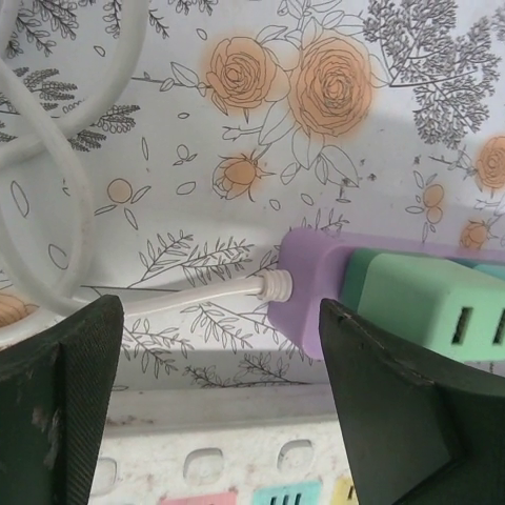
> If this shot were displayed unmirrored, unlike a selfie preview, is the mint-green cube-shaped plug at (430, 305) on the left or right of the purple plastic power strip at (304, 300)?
right
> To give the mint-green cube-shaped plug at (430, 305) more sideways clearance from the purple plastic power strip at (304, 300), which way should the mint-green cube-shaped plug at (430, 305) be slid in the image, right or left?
right
